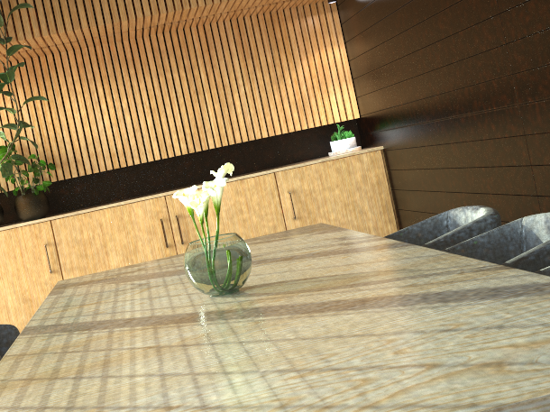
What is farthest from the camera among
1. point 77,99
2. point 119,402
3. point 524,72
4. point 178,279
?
point 77,99

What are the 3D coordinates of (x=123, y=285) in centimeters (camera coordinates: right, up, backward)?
(-83, -44, -436)

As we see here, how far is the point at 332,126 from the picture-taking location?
966 cm

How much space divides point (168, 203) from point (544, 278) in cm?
631

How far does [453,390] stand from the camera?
5.57 feet

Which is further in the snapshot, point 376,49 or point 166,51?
point 166,51

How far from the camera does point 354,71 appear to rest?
30.6ft

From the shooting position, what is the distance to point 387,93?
8408 millimetres

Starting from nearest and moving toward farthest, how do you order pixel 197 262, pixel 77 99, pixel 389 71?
pixel 197 262 < pixel 389 71 < pixel 77 99

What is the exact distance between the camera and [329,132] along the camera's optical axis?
31.7 feet

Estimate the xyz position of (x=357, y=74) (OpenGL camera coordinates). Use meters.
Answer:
(0.95, 1.52, -9.25)

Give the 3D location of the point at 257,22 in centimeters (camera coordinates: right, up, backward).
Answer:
(-20, 214, -925)

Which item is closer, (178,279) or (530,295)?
(530,295)

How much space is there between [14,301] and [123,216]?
1.44 meters

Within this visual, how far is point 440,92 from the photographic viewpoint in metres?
7.07

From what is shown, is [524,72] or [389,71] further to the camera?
[389,71]

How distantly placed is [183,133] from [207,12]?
4.85 feet

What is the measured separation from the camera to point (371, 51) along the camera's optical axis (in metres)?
8.61

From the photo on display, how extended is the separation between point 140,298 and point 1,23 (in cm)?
346

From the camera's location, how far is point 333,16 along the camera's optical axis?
943 cm

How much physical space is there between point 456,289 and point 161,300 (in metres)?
1.45

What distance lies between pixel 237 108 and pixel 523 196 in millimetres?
4063

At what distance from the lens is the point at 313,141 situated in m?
9.62
